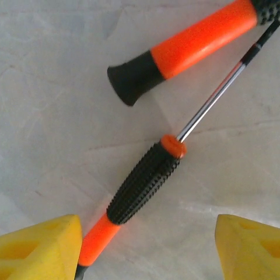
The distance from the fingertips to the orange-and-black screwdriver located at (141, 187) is 1.7 centimetres.
